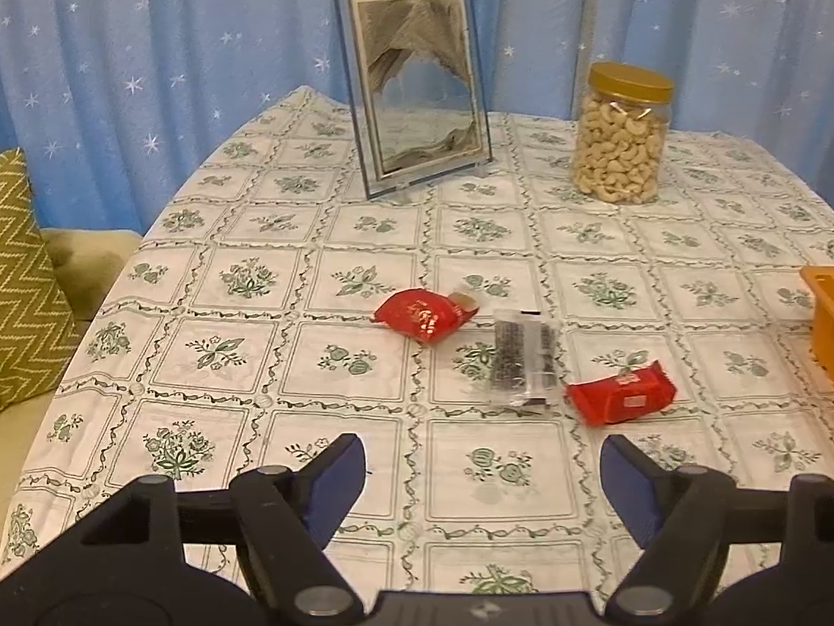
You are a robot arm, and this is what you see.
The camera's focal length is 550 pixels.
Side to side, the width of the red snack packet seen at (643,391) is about 2.9 centimetres.
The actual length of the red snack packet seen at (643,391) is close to 6.3 centimetres.
